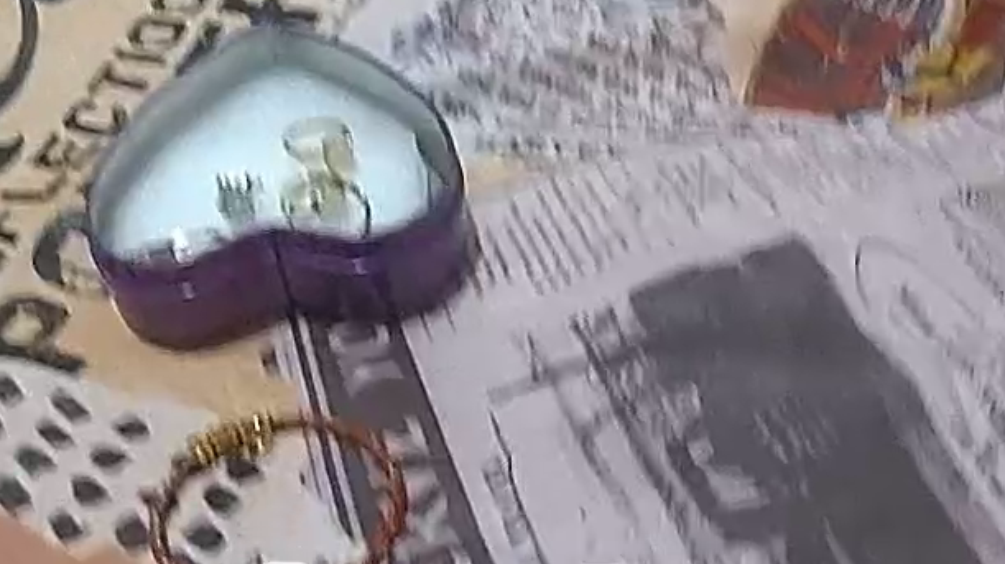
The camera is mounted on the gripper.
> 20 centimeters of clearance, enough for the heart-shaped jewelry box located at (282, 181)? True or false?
true
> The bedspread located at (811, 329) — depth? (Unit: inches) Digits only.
9.7
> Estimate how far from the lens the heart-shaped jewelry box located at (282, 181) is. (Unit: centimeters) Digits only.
27.4
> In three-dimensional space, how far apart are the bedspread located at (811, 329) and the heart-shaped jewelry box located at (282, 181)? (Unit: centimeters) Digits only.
14.6
